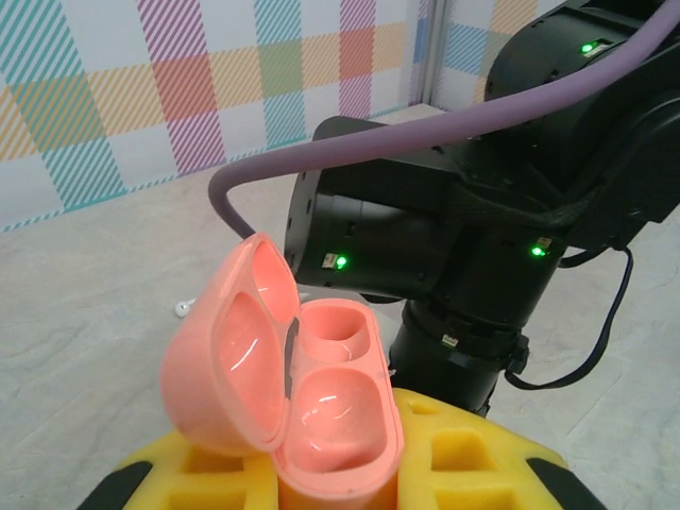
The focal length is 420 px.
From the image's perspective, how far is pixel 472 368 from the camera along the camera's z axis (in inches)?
7.81

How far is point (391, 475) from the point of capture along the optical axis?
0.200ft

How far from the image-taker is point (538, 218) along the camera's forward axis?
5.77 inches

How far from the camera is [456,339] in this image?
196 millimetres

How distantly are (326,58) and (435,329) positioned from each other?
2.322ft

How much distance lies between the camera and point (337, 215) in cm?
15.4

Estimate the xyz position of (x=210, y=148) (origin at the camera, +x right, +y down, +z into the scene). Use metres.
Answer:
(-0.211, -0.186, 0.714)

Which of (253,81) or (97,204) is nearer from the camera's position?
(97,204)

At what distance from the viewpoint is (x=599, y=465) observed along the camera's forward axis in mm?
322

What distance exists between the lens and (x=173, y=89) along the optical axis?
2.060ft

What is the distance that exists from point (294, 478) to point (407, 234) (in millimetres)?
114

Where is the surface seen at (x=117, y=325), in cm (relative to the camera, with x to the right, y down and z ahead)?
(-22.2, 7.1, 42.5)

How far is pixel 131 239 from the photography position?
53.8 cm

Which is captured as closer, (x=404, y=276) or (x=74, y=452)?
(x=404, y=276)

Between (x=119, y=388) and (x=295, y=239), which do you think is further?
(x=119, y=388)

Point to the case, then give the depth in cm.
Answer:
[338, 410], 7.7 cm

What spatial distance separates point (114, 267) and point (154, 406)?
0.696ft

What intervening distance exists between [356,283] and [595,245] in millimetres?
89
